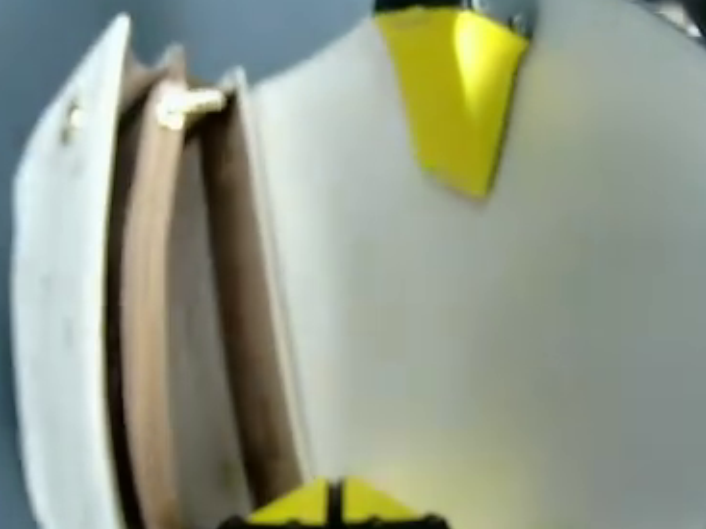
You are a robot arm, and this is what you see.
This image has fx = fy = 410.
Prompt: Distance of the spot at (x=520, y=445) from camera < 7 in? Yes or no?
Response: Yes

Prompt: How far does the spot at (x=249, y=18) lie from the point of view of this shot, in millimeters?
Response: 315 mm

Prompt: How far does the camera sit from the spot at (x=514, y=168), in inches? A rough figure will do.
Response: 3 in

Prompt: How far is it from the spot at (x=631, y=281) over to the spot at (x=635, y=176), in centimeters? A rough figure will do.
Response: 2 cm

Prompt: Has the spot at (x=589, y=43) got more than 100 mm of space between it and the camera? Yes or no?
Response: No

